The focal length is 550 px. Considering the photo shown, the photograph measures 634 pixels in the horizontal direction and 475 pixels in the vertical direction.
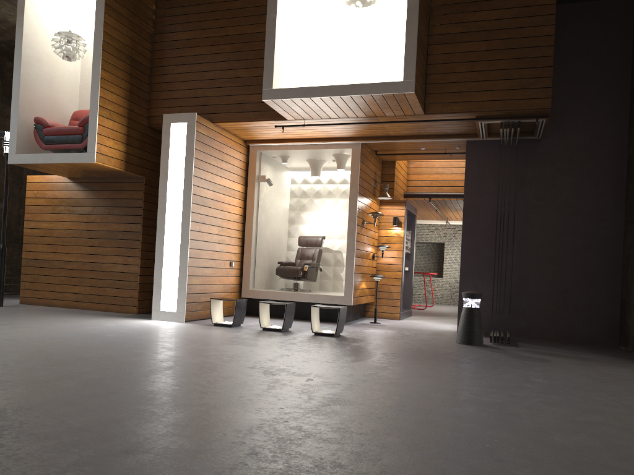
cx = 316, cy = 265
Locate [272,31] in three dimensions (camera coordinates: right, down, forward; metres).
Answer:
(-0.58, -3.06, 7.20)

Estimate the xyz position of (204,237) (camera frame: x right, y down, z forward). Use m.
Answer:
(-1.73, -0.43, 8.41)

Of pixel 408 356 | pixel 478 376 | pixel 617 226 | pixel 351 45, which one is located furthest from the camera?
pixel 351 45

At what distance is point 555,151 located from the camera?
823cm

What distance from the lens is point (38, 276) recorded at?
9.50 meters

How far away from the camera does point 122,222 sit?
29.4 ft

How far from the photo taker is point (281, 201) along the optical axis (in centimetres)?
1080

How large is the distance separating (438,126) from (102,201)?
5.54m

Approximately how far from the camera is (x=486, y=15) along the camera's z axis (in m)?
7.25

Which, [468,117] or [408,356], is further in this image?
[468,117]

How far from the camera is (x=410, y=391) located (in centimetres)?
405

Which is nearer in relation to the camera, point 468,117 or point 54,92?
point 468,117

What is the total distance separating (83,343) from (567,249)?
6691mm

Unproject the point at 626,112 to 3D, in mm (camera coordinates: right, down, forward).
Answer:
(4491, -2205, 7947)

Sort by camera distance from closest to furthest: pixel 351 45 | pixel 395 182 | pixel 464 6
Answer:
pixel 464 6
pixel 351 45
pixel 395 182

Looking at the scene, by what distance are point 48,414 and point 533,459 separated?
2.51 metres

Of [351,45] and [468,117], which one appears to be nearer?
[468,117]

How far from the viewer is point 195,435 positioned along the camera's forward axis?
107 inches

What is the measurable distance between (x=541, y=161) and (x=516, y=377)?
4.57 m

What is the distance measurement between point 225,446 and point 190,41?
7.67 meters

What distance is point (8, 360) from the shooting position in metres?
4.39

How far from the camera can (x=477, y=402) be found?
150 inches

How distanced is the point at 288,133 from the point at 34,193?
461 cm
